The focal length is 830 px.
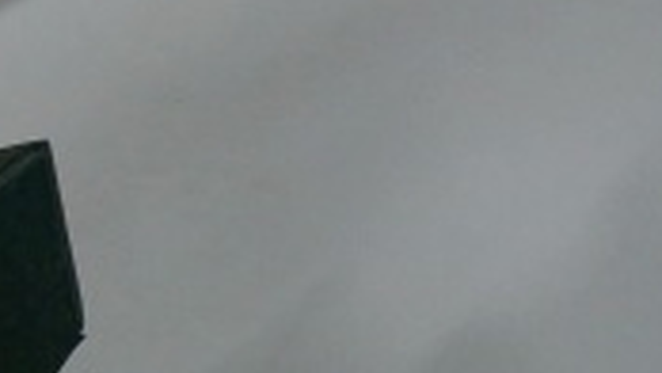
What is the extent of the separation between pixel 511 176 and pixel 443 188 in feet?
0.04

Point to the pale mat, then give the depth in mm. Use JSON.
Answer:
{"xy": [473, 211], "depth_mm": 145}

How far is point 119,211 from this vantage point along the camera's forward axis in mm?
146

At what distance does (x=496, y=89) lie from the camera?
15.8 centimetres

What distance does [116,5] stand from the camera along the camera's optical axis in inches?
6.71

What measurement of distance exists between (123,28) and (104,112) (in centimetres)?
2.0

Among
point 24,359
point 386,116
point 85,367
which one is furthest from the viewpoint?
point 386,116

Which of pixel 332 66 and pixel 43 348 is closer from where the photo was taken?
pixel 43 348

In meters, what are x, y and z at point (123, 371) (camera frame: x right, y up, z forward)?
(-0.032, -0.029, 0.132)

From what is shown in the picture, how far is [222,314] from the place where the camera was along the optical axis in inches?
5.35

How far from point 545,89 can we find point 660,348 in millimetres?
55

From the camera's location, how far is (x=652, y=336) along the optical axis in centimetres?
13.1

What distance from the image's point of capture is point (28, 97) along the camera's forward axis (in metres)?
0.16

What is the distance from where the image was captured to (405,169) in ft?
0.49

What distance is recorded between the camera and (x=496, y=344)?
13.2 centimetres

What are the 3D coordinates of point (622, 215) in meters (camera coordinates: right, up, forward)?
(0.052, -0.005, 0.144)

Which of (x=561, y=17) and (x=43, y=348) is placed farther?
(x=561, y=17)

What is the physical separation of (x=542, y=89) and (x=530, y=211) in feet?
0.09
